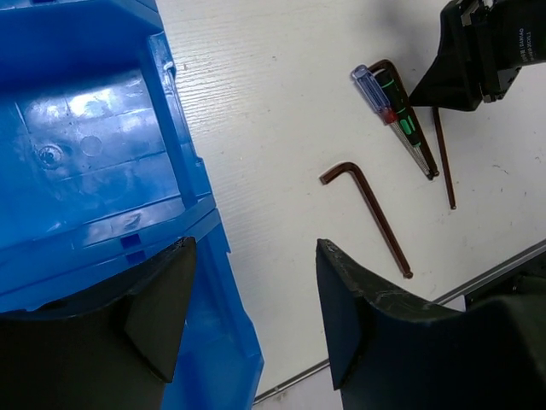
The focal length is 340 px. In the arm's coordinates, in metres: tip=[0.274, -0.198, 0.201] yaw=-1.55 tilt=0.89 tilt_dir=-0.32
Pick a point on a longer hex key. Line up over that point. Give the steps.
Longer hex key: pixel (351, 168)
Spot straight below the gripper: (206, 222)
Gap right in the picture ~ 0.179 m
Gap up in the picture ~ 0.047 m
Picture right, in the arm's axes = (cos(yaw), sin(yaw)) = (cos(-1.55), sin(-1.55)) = (0.021, -1.000)
Picture up, in the arm's axes = (-sin(yaw), cos(yaw)) = (1.000, 0.021)
Move = gap right * picture right + gap up * picture up = 0.179 * (0.021, -1.000) + 0.047 * (1.000, 0.021) = (0.051, -0.178) m
Goal = tip + move = (0.274, -0.198) + (0.051, -0.178) = (0.325, -0.376) m
Distance to move = sqrt(0.051**2 + (-0.178)**2) = 0.185 m
Lined up to begin with (within 0.02 m)? 0.185 >= 0.02, so no
